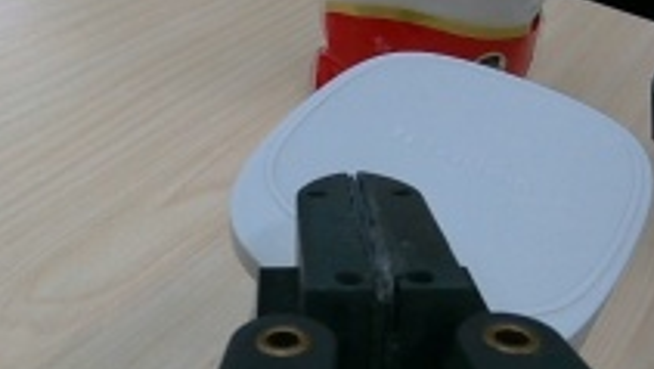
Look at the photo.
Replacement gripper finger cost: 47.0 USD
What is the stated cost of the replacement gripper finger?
47.0 USD
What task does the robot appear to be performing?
The gripper appears to be approaching a white, lid-like object, possibly in order to handle it.
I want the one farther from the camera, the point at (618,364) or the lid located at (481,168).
The point at (618,364)
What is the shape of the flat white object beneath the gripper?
A rounded square
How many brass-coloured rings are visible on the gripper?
Two
